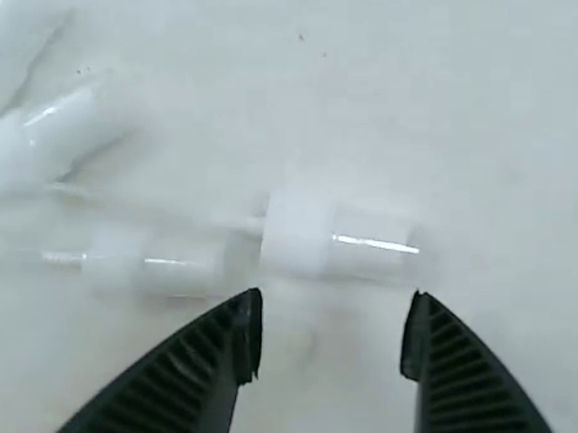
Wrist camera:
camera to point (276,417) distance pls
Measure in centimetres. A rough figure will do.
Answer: 19
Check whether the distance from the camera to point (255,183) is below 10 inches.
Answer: Yep.
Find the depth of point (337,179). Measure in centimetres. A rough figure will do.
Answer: 17
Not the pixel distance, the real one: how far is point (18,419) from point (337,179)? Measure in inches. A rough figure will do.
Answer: 6
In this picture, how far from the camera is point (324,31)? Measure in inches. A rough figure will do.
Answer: 6
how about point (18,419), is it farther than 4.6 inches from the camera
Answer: Yep.
